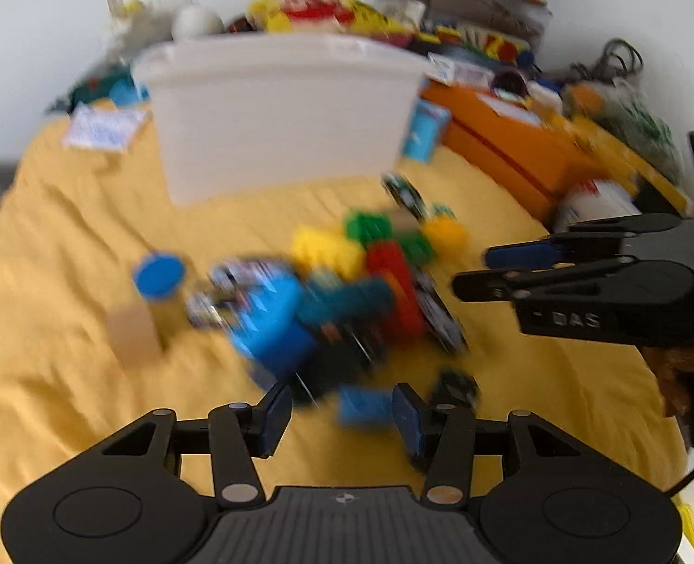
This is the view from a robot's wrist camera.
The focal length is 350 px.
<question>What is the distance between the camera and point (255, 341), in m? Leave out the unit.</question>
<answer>0.169</answer>
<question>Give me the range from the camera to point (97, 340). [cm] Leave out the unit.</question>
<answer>17.5</answer>
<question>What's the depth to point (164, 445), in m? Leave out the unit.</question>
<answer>0.069</answer>
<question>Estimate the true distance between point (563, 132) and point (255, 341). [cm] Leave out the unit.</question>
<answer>49.6</answer>
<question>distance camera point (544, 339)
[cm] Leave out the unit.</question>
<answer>23.7</answer>
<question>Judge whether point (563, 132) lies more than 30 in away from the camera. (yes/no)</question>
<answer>no</answer>
